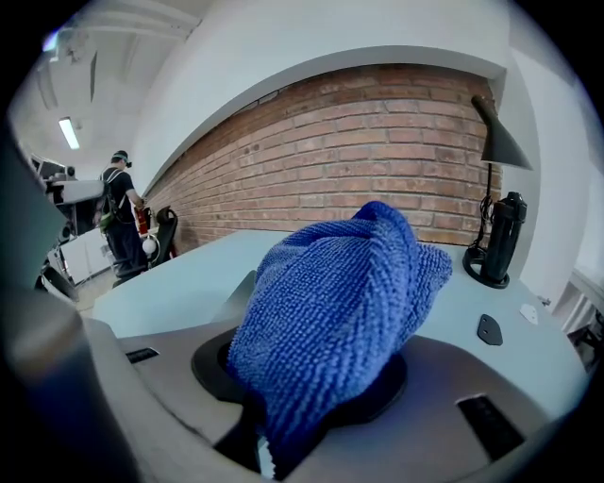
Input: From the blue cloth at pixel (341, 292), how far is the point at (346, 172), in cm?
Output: 54.5
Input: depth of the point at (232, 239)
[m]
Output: 0.678
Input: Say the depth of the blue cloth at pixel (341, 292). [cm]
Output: 5.2
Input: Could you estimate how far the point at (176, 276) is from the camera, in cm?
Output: 35.8
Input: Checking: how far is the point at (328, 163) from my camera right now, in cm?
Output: 51.3
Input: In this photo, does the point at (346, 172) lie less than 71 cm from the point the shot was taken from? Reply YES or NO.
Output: YES.
